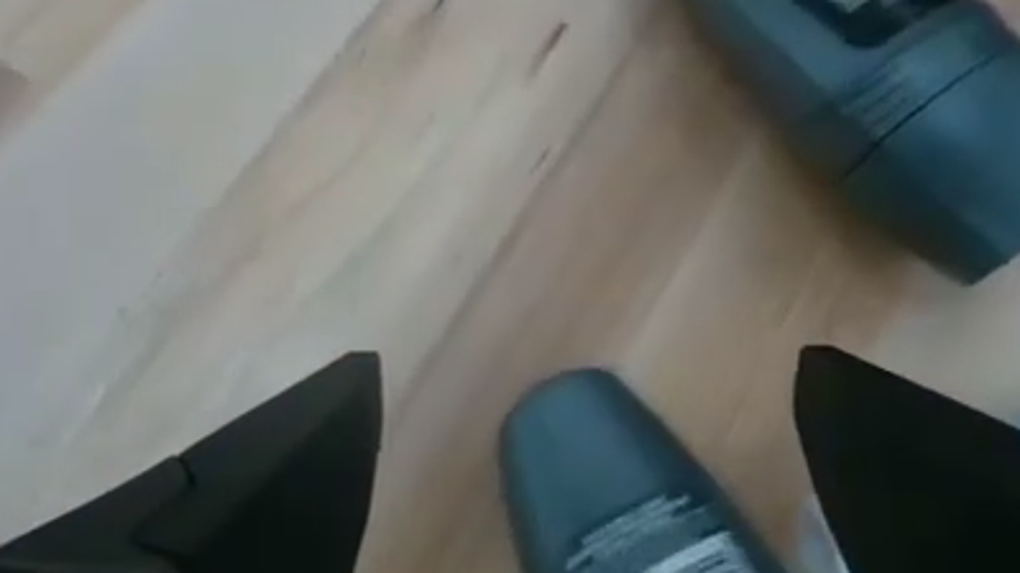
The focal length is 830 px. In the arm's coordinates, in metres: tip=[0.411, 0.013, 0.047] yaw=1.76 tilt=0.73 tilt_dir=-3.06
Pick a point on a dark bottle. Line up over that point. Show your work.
Dark bottle: pixel (660, 551)
Going straight down, the gripper lands at: (558, 418)
Offset right in the image ≈ 0.014 m
Offset up in the image ≈ -0.022 m
Image right, in the arm's axes = (cos(yaw), sin(yaw)) = (cos(1.76), sin(1.76)) = (-0.188, 0.982)
Image up, in the arm's axes = (-sin(yaw), cos(yaw)) = (-0.982, -0.188)
Move = offset right · image right + offset up · image up = 0.014 · (-0.188, 0.982) + (-0.022) · (-0.982, -0.188) = (0.019, 0.018) m
Target = tip + move = (0.411, 0.013) + (0.019, 0.018) = (0.430, 0.031) m
Length of the move = √(0.019² + 0.018²) = 0.026 m
Already lined up (within 0.02 m)? 0.026 ≥ 0.02, so no
